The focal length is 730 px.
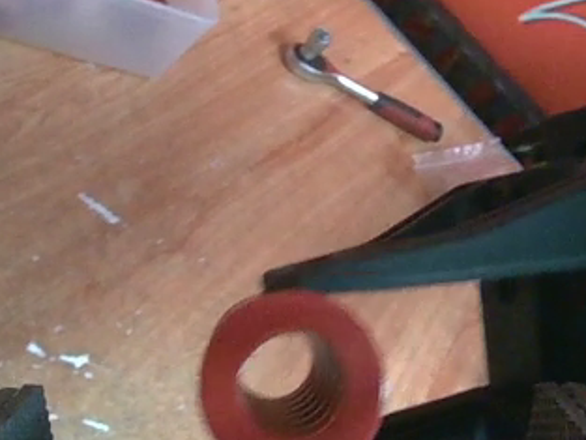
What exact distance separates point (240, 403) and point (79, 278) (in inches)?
11.54

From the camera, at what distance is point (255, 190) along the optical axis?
19.31 inches

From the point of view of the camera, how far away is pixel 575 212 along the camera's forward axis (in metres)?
0.130

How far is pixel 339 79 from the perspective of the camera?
1.915ft

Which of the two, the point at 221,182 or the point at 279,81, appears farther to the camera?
the point at 279,81

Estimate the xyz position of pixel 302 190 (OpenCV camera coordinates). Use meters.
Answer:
(0.006, -0.022, 0.515)

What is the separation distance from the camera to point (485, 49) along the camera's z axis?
74.3 cm

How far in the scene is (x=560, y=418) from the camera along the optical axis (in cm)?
8.6

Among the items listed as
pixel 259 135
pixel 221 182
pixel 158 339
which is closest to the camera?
pixel 158 339

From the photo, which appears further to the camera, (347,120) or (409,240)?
(347,120)

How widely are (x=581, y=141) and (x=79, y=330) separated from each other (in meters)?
0.280

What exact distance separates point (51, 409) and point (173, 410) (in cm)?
6.3

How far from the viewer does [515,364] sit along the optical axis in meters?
0.181

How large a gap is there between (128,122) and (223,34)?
0.131m

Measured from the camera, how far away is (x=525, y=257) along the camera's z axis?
0.128 metres

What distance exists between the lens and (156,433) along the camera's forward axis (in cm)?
37.4

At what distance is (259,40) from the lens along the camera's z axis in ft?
1.869

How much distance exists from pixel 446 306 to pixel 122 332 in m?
0.254

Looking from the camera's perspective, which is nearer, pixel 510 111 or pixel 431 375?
pixel 431 375

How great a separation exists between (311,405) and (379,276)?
0.025m

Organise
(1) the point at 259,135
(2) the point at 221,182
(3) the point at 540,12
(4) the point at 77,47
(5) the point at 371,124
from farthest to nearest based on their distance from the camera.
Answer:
(3) the point at 540,12 > (5) the point at 371,124 > (1) the point at 259,135 > (2) the point at 221,182 > (4) the point at 77,47

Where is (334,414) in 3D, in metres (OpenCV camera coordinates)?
(0.006, 0.031, 0.119)

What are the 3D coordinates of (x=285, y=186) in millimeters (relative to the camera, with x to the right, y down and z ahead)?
(-5, -24, 509)
